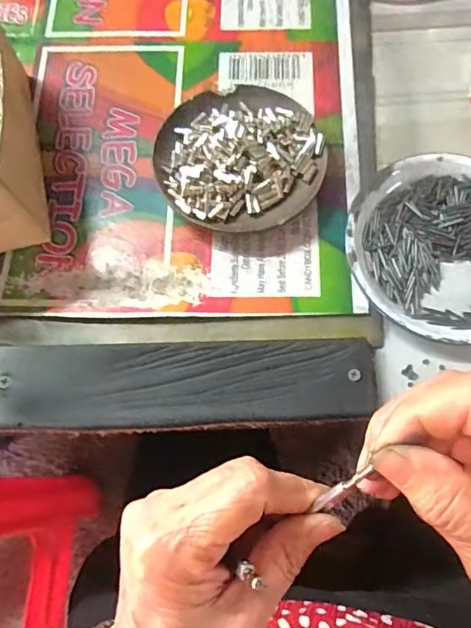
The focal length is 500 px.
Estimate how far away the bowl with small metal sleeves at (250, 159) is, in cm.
34.5
